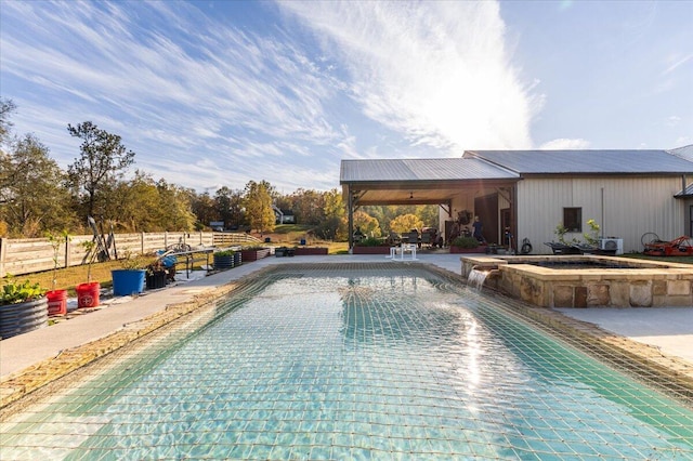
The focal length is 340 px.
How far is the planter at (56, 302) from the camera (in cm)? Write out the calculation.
Opposite edges: (56, 289), (56, 316)
Actual size: about 36.1 cm
Size in pixels = 316 - 289 = 27 px
Distance from the camera = focal length * actual size / size in pixels = 340 * 36.1 / 27 = 454.6 cm
